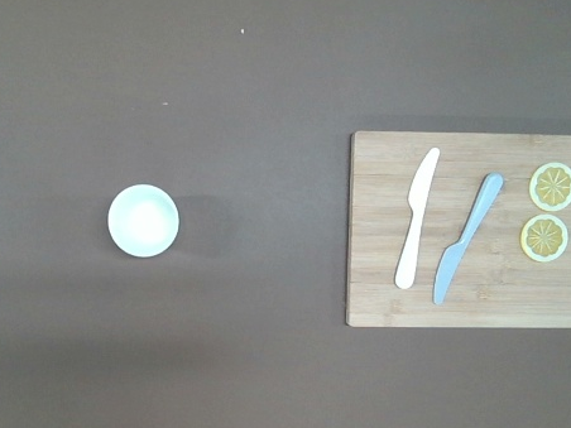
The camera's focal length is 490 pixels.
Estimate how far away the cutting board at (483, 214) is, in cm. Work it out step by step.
Actual size ≈ 23.5 cm
Edge pixels: (482, 326), (485, 134)
Apparent size = sqrt((485 - 482)^2 + (326 - 134)^2) = 192 px
Depth = focal length * actual size / apparent size = 490 * 23.5 / 192 = 60.0 cm
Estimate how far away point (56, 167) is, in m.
0.592
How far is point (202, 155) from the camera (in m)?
0.593
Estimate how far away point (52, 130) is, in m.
0.588
